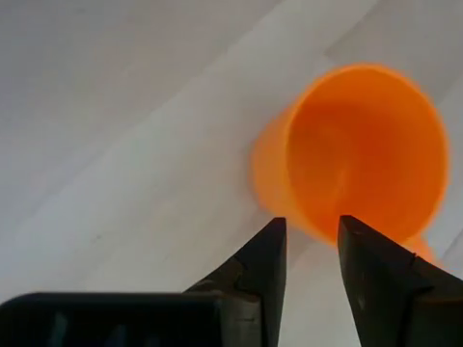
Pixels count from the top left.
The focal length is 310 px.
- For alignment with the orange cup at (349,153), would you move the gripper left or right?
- right
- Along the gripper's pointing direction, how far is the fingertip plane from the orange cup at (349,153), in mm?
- roughly 115 millimetres
